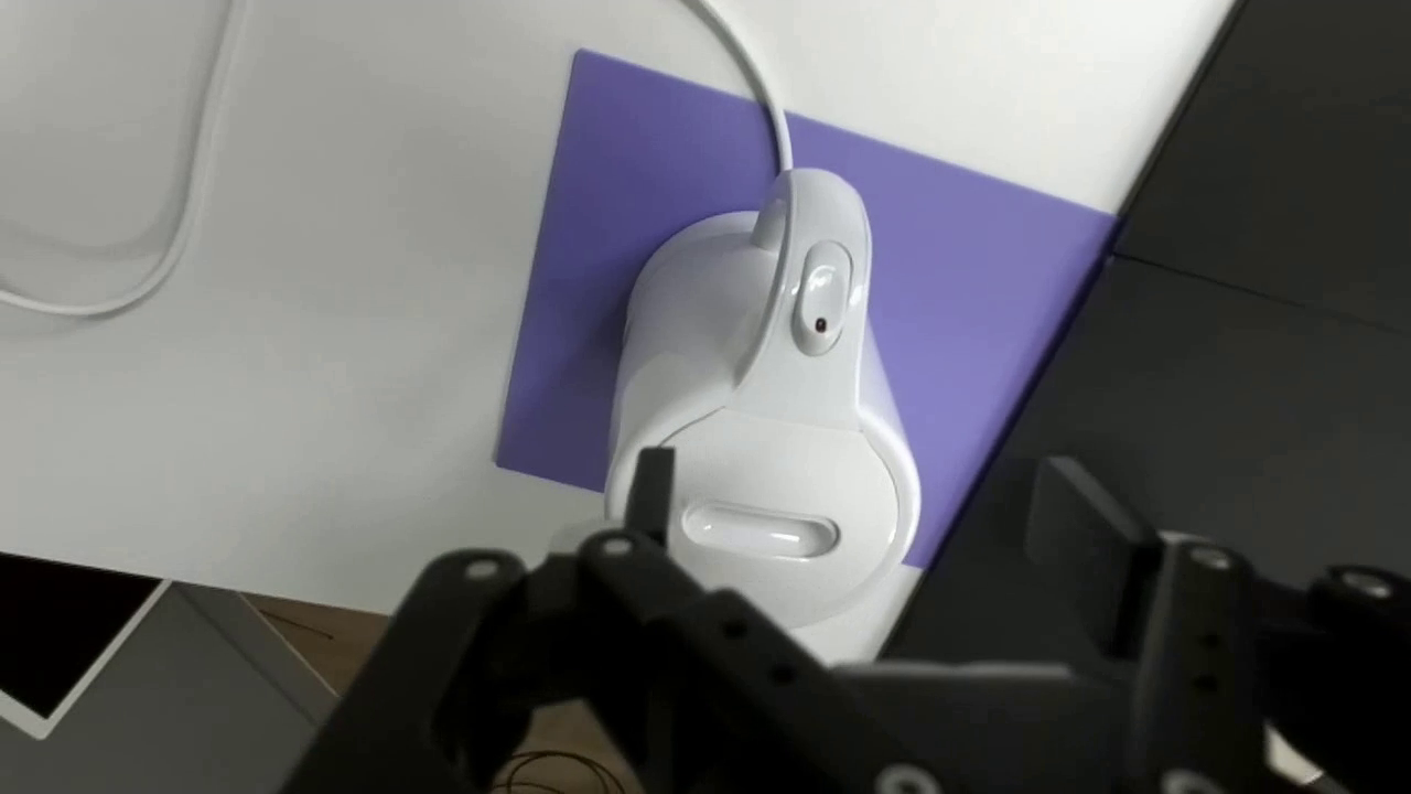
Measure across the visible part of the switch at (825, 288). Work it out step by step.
Real size ≈ 4.0 cm
Edge pixels: (812, 356), (835, 242)
Size in the image = √((835 - 812)² + (356 - 242)²) = 116 px
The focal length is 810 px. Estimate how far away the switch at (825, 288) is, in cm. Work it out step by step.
Depth = focal length × real size / size in the image = 810 × 4.0 / 116 = 27.9 cm
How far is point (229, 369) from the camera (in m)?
0.49
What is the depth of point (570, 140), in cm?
42.0
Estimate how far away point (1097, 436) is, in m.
0.50
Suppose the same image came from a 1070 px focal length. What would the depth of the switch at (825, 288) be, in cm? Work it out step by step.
Depth = focal length × real size / size in the image = 1070 × 4.0 / 116 = 36.9 cm
